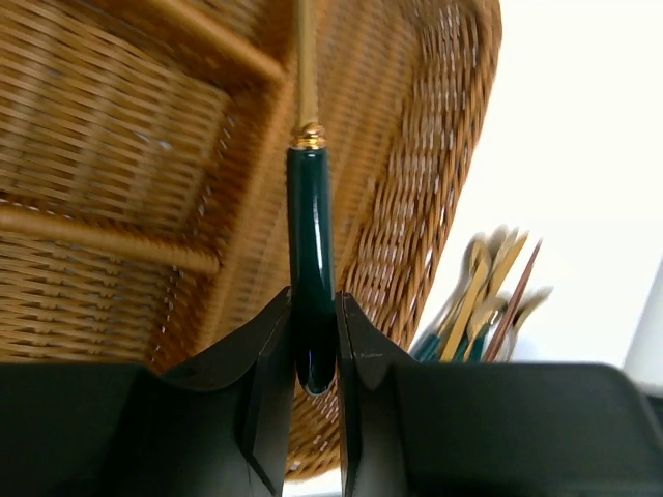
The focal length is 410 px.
Depth-wise, which is further back, point (195, 90) or point (299, 167)? Format: JSON
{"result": "point (195, 90)"}
Say how far point (326, 225) is from point (310, 157). Measure in millimetres. Format: JSON
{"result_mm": 19}
Let me check the distance from point (195, 90) to point (416, 437). Measure in millimetres. Format: JSON
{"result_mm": 200}
How much distance separates the camera from point (310, 157), in millimetres? Format: JSON
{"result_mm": 109}
How much distance separates the camera from point (91, 20), in millimetres? Format: JSON
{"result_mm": 164}
If I'm looking through this camera, how far away is point (416, 437), in millimetres? Format: JSON
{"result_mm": 33}
Distance of point (326, 225) from the lens, in millimetres? Format: JSON
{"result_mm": 114}
